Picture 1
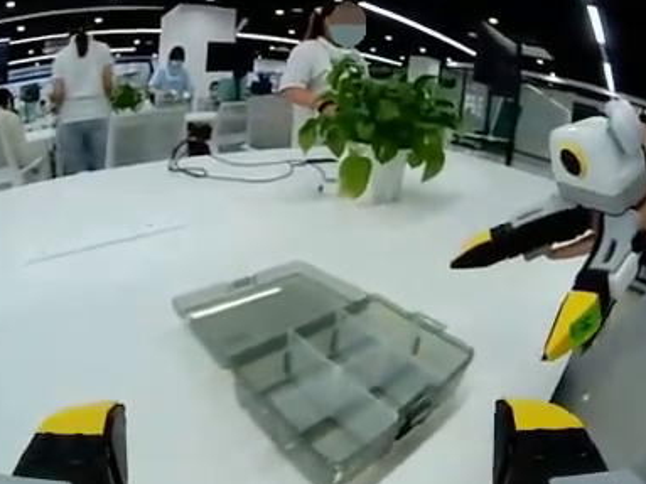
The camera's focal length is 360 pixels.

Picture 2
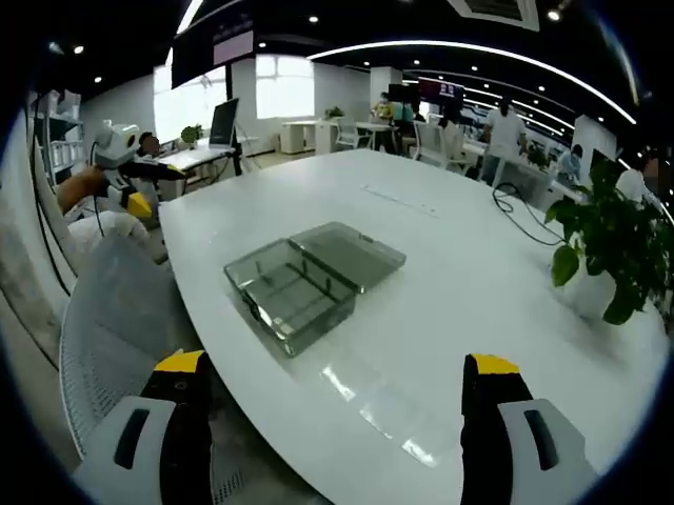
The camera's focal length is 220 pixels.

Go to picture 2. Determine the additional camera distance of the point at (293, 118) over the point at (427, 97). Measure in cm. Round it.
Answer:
231
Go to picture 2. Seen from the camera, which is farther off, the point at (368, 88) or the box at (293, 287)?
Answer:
point at (368, 88)
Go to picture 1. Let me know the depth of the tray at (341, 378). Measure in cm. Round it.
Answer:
23
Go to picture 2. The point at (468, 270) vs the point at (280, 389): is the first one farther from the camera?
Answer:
yes
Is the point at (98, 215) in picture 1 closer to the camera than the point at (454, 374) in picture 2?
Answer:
no
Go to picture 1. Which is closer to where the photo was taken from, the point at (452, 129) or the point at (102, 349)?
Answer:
point at (102, 349)
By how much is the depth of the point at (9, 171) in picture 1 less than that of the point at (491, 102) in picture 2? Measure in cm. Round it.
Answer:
244
